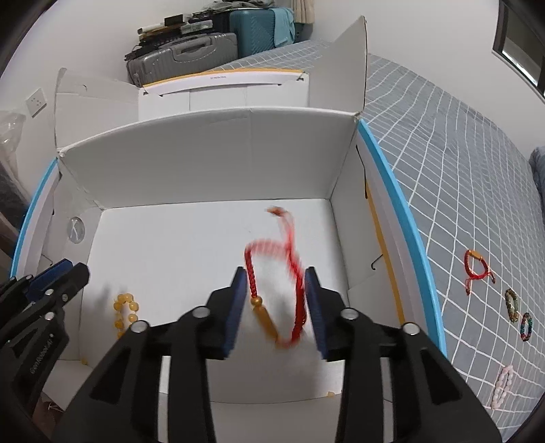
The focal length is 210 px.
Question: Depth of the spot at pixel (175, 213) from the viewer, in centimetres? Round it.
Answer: 23 cm

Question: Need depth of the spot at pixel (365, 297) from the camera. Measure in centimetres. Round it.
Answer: 16 cm

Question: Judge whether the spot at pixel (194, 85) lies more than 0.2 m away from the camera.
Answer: yes

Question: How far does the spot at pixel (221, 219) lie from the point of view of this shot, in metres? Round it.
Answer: 0.23 m

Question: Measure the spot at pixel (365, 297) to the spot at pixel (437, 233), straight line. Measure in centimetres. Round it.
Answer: 19 cm

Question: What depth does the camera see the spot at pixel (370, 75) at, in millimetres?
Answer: 622 mm

